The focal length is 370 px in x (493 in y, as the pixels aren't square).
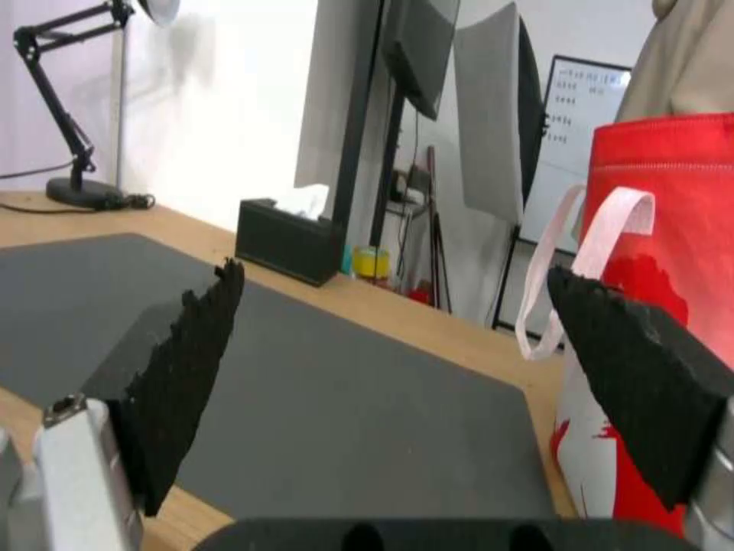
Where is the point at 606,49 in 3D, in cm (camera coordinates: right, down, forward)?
(161.1, -119.4, 251.4)

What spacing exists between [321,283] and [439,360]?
28.1 centimetres

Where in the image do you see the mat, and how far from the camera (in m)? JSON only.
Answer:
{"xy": [306, 397], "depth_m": 0.439}

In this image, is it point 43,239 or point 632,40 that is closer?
point 43,239

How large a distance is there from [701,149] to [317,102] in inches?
32.64

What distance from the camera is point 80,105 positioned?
1004 mm

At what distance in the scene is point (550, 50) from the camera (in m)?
2.618

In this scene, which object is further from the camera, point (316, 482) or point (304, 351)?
point (304, 351)

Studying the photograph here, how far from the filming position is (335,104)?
1030 millimetres

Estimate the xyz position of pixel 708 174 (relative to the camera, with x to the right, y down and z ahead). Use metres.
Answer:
(0.212, -0.051, 0.233)

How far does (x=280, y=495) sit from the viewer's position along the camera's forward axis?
318 millimetres

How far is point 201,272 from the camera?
66.5 centimetres

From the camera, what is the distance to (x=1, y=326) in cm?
40.5

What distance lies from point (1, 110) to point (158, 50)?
521mm

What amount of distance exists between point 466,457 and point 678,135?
30.0 cm

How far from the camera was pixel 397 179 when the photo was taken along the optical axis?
220.9 centimetres

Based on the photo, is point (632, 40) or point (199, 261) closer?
point (199, 261)

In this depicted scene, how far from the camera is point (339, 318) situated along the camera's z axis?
0.653m
